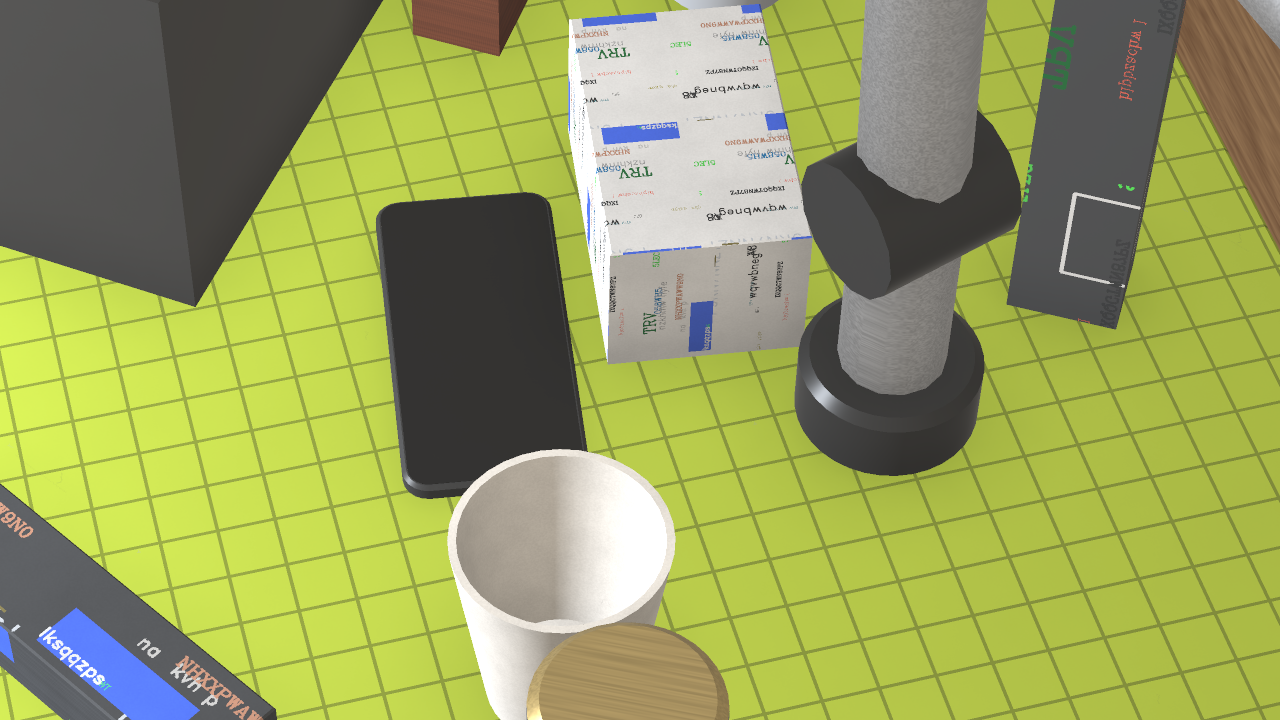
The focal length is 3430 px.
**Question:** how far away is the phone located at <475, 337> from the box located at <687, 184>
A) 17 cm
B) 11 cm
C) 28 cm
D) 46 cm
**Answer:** B

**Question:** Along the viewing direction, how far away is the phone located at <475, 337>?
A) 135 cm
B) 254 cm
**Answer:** A

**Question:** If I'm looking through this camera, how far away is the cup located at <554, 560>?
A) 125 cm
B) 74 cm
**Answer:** A

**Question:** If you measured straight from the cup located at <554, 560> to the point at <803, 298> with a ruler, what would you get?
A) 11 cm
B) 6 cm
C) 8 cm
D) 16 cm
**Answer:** D

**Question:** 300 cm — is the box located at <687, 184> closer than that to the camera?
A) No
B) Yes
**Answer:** B

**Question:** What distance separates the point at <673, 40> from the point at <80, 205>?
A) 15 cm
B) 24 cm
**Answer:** B

